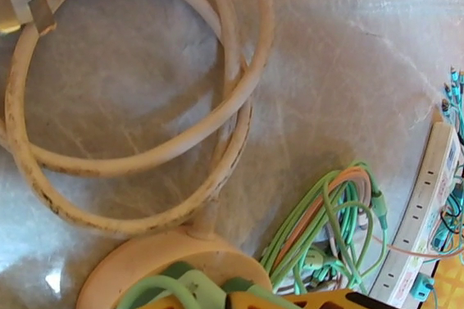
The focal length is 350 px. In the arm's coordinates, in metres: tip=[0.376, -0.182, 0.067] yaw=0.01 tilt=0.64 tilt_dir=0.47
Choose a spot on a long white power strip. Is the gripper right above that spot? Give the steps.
Long white power strip: pixel (429, 209)
Where the gripper would land: (138, 226)
Error right in the picture ≈ 0.330 m
Error up in the picture ≈ -0.089 m (as if seen from straight overhead; perspective puts the point's pixel above the landing spot)
Picture right, in the arm's axes = (cos(yaw), sin(yaw)) = (cos(0.01), sin(0.01)) = (1.000, 0.010)
Picture up, in the arm's axes = (-sin(yaw), cos(yaw)) = (-0.010, 1.000)
Move = error right × picture right + error up × picture up = 0.330 × (1.000, 0.010) + (-0.089) × (-0.010, 1.000) = (0.331, -0.086) m
New position = tip + move = (0.376, -0.182) + (0.331, -0.086) = (0.707, -0.268) m
Distance to move = √(0.331² + (-0.086)²) = 0.342 m
Lined up (within 0.02 m)? 0.342 ≥ 0.02, so no
